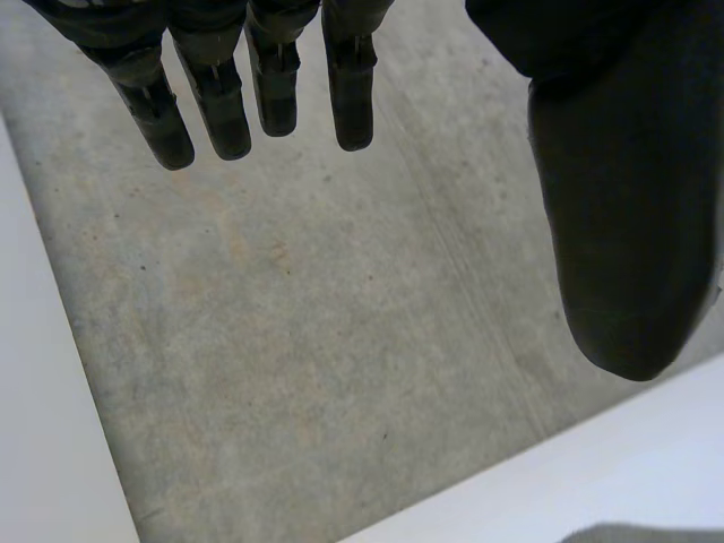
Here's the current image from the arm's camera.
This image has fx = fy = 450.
Operator: Compared with point (560, 510), is point (546, 446) closer to the camera? (Y/N)
Robot: N
Operator: what depth is point (105, 477) at
Answer in a sentence.
Robot: I'd estimate 0.577 m.
Operator: Let me know the depth of point (353, 480). Tell me briefly.
Robot: 0.619 m from the camera.
